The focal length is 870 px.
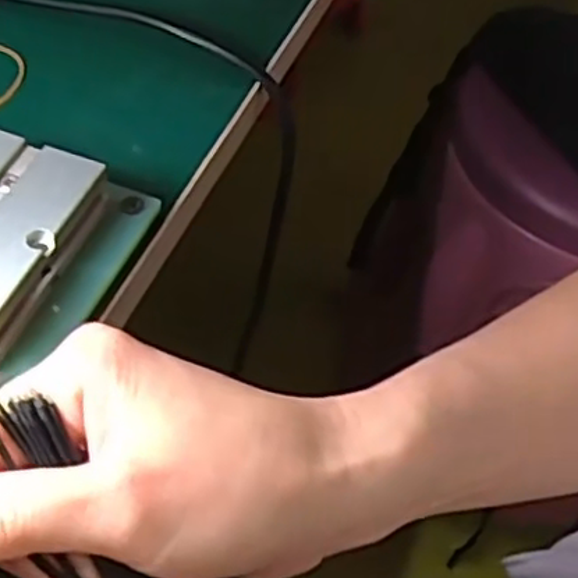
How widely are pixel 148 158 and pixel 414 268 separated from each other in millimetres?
770

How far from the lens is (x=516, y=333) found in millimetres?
277

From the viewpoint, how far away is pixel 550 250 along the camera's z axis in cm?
72.5

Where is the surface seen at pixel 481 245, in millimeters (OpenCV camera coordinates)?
(160, -37, 751)

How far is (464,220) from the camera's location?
75.4 cm

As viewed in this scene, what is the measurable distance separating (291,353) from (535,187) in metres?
0.471

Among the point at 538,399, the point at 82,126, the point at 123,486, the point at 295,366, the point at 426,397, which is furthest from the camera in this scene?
the point at 295,366

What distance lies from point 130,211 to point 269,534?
5.18 inches

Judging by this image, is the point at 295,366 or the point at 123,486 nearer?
the point at 123,486

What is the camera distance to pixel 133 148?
0.334m

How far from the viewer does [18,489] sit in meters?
0.201

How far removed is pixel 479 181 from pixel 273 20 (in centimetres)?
37.3

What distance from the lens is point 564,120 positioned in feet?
2.299

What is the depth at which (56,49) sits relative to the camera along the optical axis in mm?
361

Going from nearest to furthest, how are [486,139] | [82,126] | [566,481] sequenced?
[566,481]
[82,126]
[486,139]

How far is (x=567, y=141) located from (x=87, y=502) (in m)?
0.591

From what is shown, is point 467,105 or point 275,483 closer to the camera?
point 275,483

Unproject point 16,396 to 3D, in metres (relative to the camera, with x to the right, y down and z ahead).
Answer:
(-0.069, 0.027, 0.216)

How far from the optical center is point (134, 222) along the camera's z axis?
297 mm

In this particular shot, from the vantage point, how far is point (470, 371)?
253 mm

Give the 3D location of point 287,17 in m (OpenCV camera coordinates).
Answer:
(-0.001, -0.125, 0.396)

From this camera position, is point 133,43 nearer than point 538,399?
No

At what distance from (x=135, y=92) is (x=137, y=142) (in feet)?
0.085
